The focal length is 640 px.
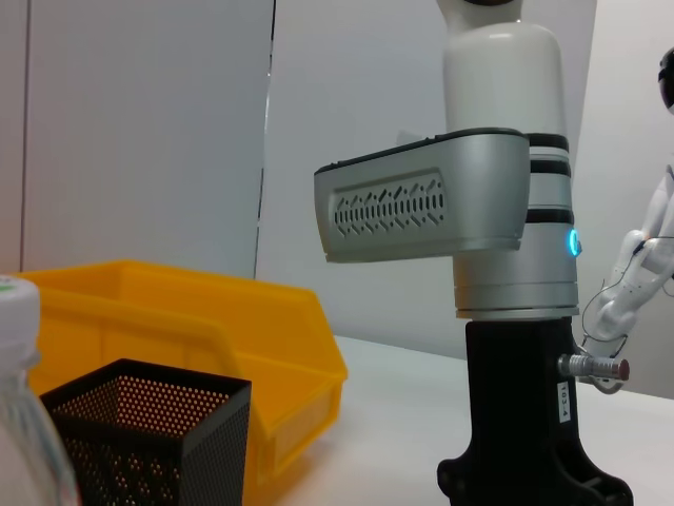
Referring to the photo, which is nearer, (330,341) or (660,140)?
(330,341)

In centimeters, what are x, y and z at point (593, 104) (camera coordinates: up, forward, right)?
(56.1, 240.2, 97.6)

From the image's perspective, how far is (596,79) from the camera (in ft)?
7.83

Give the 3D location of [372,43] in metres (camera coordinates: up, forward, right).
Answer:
(0.273, 0.830, 0.054)

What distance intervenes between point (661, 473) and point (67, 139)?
1.843 feet

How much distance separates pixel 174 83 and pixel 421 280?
394 mm

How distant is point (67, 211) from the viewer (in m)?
0.56

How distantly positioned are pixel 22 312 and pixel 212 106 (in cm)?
63.1

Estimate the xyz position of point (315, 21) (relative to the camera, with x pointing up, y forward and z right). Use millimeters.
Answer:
(308, 849, -19)

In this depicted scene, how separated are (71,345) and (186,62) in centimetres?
38.1

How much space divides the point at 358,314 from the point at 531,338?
58.1 centimetres

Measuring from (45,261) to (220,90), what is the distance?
0.32 metres

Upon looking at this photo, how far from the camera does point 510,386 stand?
1.002 feet

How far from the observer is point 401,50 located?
820mm

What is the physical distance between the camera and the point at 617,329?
1.99 m

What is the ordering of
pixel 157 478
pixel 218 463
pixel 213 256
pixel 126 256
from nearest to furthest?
pixel 157 478
pixel 218 463
pixel 126 256
pixel 213 256

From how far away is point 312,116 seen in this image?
864mm

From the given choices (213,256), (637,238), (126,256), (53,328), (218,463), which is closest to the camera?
(218,463)

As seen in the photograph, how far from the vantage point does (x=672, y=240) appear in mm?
1863

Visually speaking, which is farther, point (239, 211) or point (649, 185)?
point (649, 185)

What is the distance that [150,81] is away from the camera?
641 mm

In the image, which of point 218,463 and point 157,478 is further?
point 218,463

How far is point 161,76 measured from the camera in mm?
657
